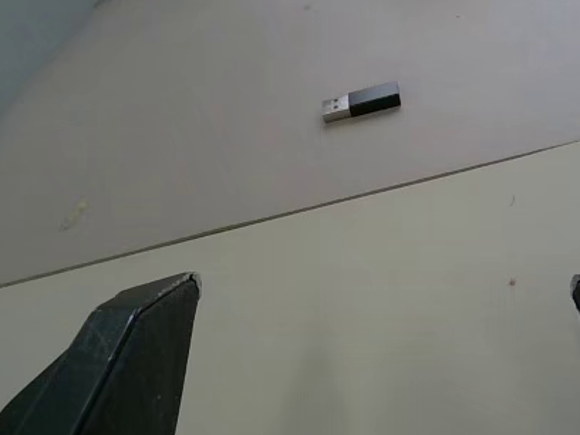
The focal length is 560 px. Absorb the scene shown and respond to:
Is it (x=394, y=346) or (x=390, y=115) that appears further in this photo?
(x=390, y=115)

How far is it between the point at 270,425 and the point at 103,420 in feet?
0.301

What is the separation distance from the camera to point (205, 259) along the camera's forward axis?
0.220m

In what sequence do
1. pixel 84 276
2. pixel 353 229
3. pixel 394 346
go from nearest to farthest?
1. pixel 394 346
2. pixel 353 229
3. pixel 84 276

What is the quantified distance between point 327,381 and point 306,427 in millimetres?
14

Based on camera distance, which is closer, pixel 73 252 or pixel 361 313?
pixel 361 313

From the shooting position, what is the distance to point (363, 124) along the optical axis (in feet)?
0.839

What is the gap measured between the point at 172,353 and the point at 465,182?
0.138m

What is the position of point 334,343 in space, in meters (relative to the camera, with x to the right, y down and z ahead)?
(0.013, 0.037, 0.162)

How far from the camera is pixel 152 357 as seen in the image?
79 mm

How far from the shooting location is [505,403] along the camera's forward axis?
0.125 meters

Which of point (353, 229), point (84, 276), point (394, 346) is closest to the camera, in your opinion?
point (394, 346)

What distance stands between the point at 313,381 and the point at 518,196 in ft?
0.297

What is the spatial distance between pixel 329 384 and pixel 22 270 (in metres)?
0.173

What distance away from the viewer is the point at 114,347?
0.228 feet

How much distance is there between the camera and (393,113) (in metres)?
0.254

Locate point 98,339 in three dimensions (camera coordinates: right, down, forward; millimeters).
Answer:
(-24, 15, 71)

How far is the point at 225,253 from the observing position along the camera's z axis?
217 mm

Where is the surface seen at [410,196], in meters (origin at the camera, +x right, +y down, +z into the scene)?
(0.043, -0.007, 0.203)

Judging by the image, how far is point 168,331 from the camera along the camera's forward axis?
87mm

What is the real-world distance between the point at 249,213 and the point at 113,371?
0.167m

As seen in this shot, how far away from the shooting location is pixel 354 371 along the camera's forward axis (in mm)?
151
